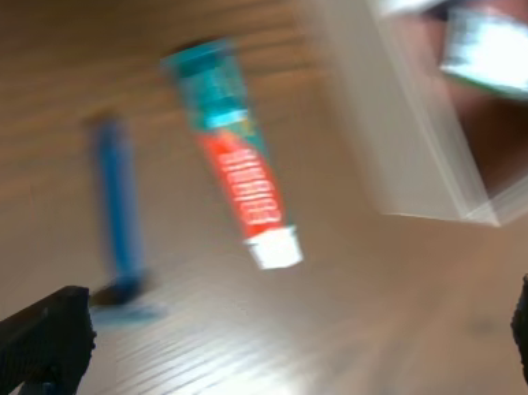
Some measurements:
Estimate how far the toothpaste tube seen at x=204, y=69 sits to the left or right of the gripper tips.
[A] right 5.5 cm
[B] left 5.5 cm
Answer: B
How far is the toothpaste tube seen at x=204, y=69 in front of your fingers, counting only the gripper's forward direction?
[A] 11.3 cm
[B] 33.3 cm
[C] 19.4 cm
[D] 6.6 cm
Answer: C
